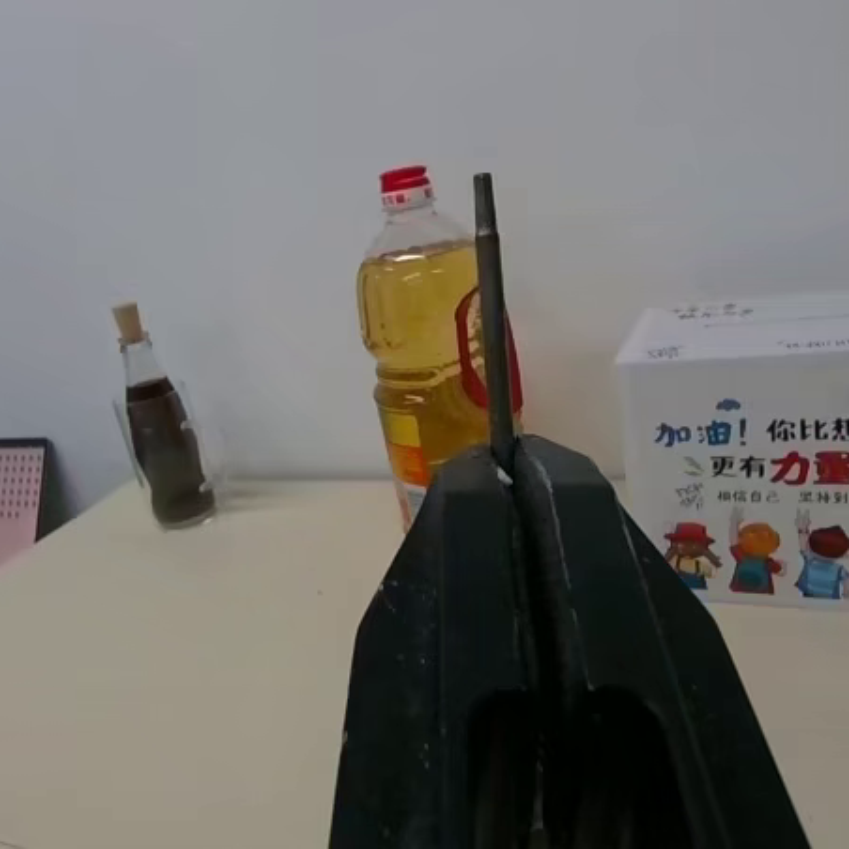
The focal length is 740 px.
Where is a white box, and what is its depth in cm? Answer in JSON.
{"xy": [802, 427], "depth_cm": 37.3}
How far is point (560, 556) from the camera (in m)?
0.070
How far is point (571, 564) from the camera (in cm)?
6.8
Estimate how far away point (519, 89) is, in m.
0.526
